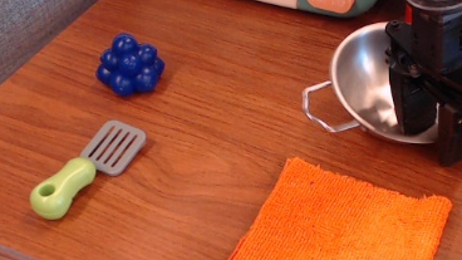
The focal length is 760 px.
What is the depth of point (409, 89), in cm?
48.6
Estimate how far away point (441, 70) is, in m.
0.439
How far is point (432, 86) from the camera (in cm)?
46.4
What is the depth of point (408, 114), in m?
0.498
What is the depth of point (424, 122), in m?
0.509
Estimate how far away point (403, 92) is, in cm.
48.4
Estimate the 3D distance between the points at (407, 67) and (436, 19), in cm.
6.3
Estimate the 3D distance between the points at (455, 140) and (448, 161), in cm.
2.1
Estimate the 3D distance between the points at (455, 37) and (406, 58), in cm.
5.4
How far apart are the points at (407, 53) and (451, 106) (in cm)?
5.7
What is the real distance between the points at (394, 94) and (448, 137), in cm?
5.8
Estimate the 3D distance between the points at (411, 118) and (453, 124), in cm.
6.3
